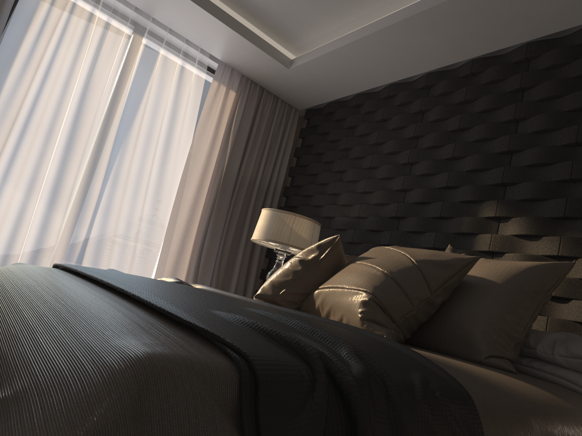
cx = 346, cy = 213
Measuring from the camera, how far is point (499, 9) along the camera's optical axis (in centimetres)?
278

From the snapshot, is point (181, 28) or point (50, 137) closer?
point (50, 137)

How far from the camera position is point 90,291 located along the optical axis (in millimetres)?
1169

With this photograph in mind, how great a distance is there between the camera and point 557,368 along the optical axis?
1.82 meters

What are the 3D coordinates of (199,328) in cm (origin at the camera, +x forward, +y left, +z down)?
(86, 25, 20)

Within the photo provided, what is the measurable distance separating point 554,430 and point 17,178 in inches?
134

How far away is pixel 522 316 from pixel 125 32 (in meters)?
3.48

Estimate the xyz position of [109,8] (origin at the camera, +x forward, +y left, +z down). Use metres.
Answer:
(3.68, 1.74, -1.50)

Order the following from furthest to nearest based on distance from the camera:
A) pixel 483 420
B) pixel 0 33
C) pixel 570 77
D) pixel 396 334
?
pixel 0 33
pixel 570 77
pixel 396 334
pixel 483 420

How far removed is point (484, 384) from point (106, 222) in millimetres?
3223

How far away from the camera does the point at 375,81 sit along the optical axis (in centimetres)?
397

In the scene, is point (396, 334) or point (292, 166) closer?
point (396, 334)

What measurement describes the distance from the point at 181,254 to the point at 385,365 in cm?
335

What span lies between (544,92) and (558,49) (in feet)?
0.86

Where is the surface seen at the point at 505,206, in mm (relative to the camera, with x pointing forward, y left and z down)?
(2758, -880, -34)

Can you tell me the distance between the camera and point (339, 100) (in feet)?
15.2

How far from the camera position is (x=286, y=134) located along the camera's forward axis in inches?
191

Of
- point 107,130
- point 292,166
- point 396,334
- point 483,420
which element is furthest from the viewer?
point 292,166

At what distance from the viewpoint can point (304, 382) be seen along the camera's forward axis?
0.79 m

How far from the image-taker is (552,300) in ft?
7.95

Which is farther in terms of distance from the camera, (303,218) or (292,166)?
(292,166)

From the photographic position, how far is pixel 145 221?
3949 mm

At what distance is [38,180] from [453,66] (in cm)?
294
